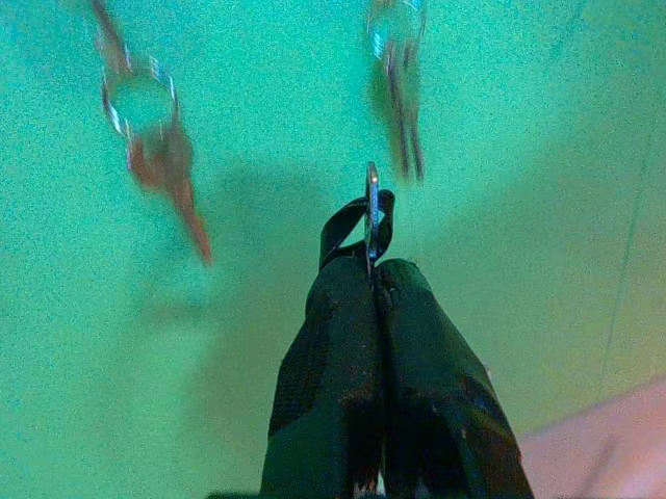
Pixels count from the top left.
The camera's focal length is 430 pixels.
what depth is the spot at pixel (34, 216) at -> 0.142 metres
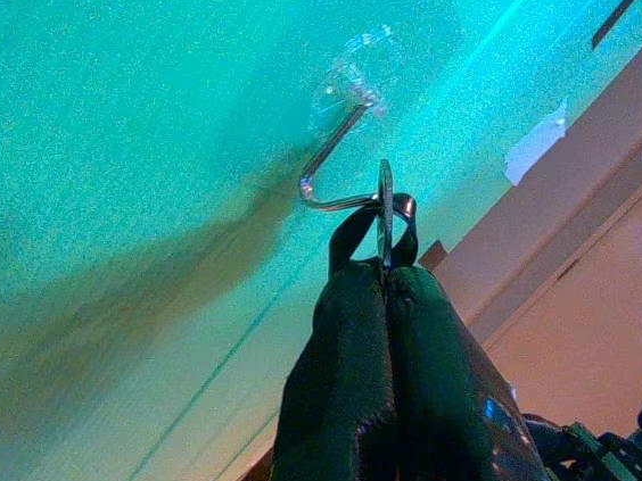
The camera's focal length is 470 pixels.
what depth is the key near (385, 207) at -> 0.096 metres
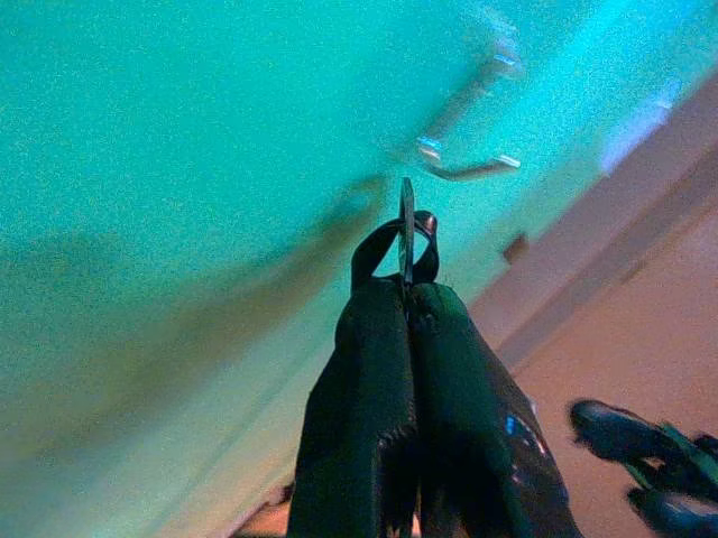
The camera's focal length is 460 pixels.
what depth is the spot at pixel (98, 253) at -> 0.067 metres
